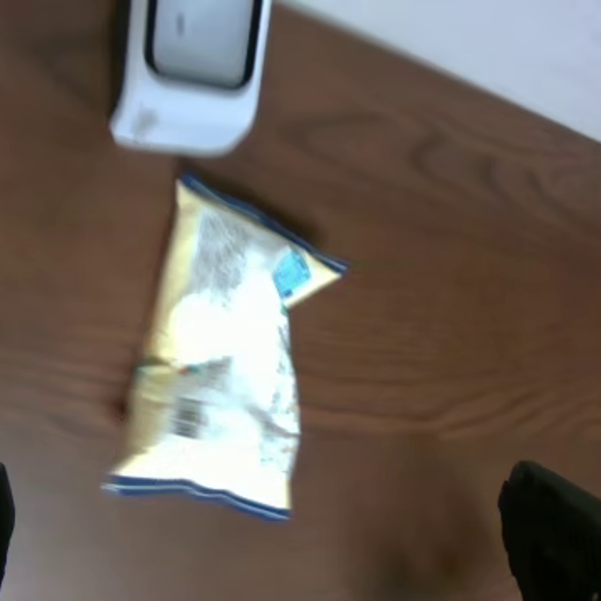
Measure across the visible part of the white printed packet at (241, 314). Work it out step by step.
Real span ≈ 19.4 cm
Opposite edges: (197, 497), (265, 216)
Span in pixels = √((265 - 197)² + (497 - 216)²) = 289 px
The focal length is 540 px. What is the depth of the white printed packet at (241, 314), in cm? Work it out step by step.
Distance from the camera = focal length · real span / span in pixels = 540 · 19.4 / 289 = 36.2 cm
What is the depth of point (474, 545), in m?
0.54
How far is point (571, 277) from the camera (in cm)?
61.7
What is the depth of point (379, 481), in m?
0.48
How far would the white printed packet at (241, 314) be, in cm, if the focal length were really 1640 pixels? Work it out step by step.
Distance from the camera = focal length · real span / span in pixels = 1640 · 19.4 / 289 = 110.1 cm
